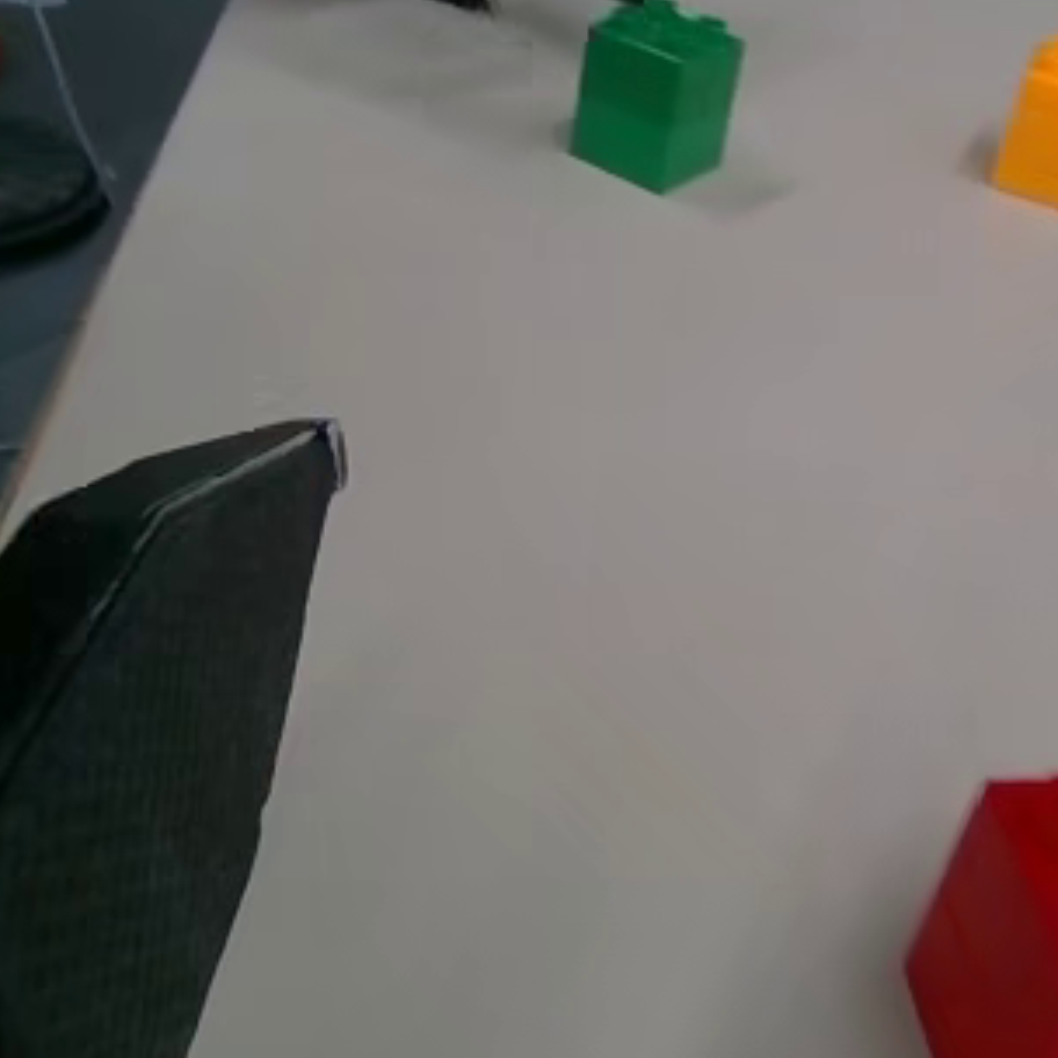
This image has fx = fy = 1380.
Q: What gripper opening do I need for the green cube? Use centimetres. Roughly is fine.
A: 4 cm.
